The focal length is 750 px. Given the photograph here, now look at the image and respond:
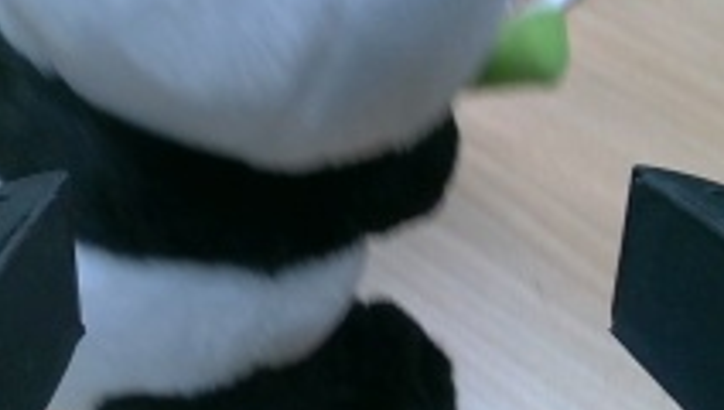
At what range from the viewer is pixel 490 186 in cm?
28.5

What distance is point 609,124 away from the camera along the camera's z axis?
12.46 inches

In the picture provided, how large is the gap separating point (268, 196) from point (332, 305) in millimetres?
32

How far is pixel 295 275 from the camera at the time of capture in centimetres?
14.7

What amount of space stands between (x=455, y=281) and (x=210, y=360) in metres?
0.121

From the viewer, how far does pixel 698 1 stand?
386 millimetres

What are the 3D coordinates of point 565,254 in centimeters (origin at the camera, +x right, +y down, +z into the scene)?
(6.9, 1.7, 26.8)

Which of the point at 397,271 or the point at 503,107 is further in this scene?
the point at 503,107

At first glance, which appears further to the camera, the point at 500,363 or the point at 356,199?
the point at 500,363

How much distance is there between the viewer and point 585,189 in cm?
29.0

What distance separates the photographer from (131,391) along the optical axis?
0.157 metres

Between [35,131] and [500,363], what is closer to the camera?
[35,131]

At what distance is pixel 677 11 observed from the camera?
37.8 cm

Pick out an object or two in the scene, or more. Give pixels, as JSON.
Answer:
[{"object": "panda", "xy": [244, 56]}]

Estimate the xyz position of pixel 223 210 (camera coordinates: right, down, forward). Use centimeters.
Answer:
(-2.6, 0.1, 13.7)

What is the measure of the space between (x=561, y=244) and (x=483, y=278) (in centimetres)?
3.4

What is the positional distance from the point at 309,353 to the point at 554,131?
0.179 meters

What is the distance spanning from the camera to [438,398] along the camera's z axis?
0.190m
